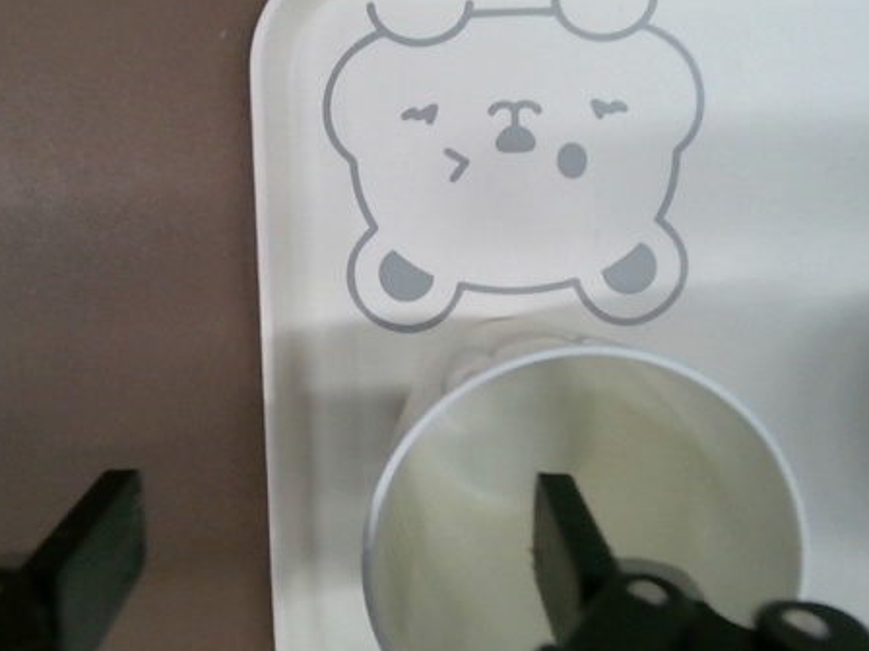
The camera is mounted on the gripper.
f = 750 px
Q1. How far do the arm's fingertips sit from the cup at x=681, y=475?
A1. about 7.8 centimeters

